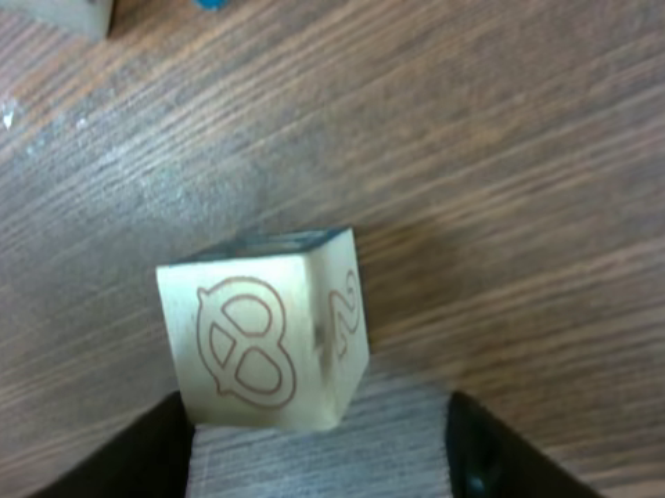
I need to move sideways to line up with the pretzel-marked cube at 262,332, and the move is 0.009 m left.
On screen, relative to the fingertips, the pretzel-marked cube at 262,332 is higher.
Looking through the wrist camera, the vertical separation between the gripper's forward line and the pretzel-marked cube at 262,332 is 0.028 m up.
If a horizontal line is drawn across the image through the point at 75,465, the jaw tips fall above it.
